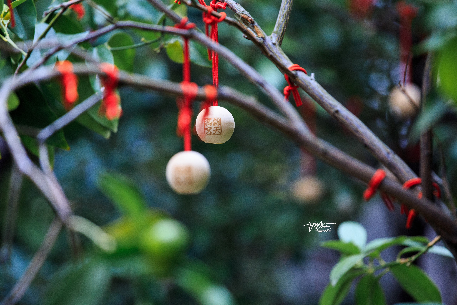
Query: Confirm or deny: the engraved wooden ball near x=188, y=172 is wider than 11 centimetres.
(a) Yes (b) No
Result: b
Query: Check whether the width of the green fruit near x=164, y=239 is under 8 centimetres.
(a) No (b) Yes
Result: b
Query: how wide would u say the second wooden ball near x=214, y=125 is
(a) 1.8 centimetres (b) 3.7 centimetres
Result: b
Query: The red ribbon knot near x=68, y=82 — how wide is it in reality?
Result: 1.4 centimetres.
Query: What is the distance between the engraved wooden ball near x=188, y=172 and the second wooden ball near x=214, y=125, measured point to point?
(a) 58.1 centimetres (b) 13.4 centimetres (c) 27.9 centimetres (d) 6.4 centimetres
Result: d
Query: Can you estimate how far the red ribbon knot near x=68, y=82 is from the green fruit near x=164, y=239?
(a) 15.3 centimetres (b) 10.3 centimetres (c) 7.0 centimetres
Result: a
